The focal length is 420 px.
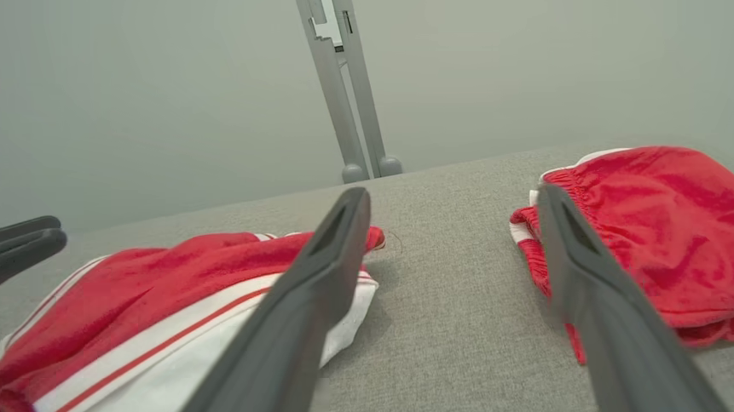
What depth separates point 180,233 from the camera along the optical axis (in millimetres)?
449

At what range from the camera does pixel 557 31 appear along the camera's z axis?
0.626 metres

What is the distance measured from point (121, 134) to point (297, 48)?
13.28 inches

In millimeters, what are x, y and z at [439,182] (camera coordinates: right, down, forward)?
(74, -24, 428)

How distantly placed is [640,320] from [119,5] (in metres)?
0.791

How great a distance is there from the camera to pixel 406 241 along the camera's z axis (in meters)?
0.343

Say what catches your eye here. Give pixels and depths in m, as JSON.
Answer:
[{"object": "red-and-white garment", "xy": [148, 320], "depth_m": 0.231}, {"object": "all-red garment", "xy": [659, 243], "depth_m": 0.220}]

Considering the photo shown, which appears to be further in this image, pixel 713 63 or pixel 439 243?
pixel 713 63

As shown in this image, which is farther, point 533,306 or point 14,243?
point 533,306

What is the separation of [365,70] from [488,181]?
0.381m

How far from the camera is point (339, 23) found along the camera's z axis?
2.175 ft

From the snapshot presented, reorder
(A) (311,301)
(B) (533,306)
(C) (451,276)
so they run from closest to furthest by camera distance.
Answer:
(A) (311,301) → (B) (533,306) → (C) (451,276)

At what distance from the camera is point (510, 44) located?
64.9 centimetres

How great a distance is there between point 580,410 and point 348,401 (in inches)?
4.75

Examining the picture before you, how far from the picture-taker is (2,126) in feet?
2.512

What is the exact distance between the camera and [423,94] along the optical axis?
0.713m

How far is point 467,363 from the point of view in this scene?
240 millimetres

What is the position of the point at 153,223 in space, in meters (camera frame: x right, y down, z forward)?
(-0.226, 0.017, 0.494)
